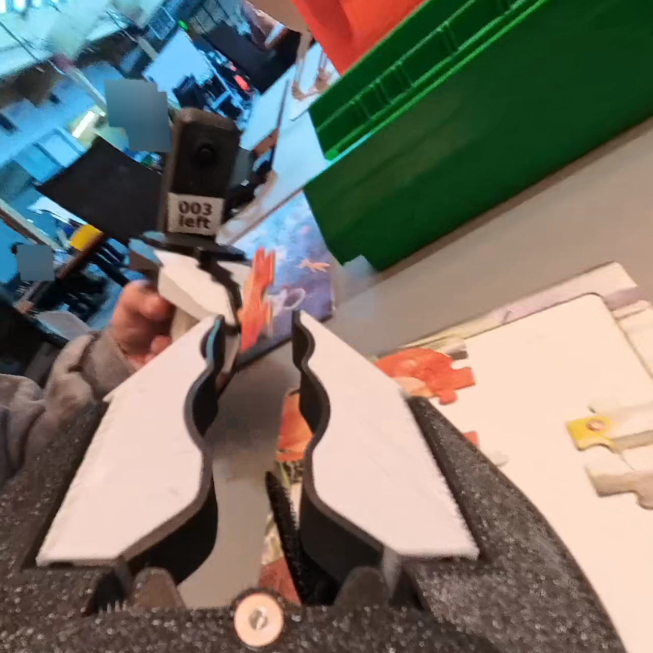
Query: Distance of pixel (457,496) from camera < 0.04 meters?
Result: nope
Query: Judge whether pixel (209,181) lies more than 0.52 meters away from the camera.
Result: nope
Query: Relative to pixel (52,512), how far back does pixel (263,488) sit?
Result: approximately 0.209 meters
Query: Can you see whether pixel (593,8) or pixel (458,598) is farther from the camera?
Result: pixel (593,8)
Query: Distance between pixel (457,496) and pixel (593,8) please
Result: approximately 0.284 meters
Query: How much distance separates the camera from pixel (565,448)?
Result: approximately 0.189 meters
